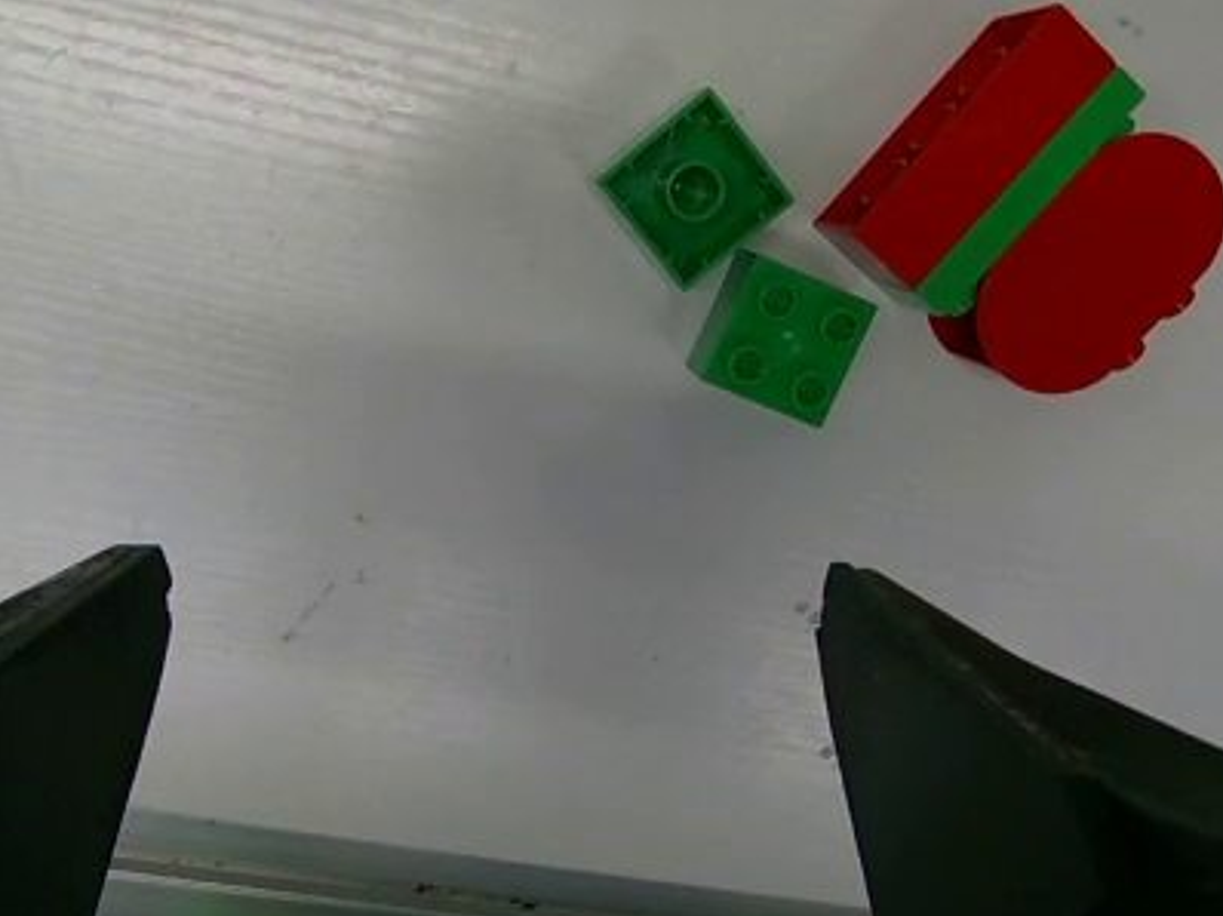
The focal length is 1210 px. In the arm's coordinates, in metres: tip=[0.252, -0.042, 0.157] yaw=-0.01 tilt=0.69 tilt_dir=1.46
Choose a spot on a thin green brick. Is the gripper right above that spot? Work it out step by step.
Thin green brick: pixel (1104, 118)
Going straight down, the gripper lands at: (462, 401)
Offset right in the picture: about 0.137 m
Offset up in the picture: about 0.066 m
Picture right, in the arm's axes = (cos(yaw), sin(yaw)) = (cos(-0.01), sin(-0.01)) = (1.000, -0.010)
Picture up, in the arm's axes = (-sin(yaw), cos(yaw)) = (0.010, 1.000)
Move = offset right * picture right + offset up * picture up = 0.137 * (1.000, -0.010) + 0.066 * (0.010, 1.000) = (0.138, 0.065) m
Goal = tip + move = (0.252, -0.042) + (0.138, 0.065) = (0.390, 0.023) m
Distance to move = sqrt(0.138^2 + 0.065^2) = 0.153 m
Lined up (within 0.02 m)? 0.153 >= 0.02, so no
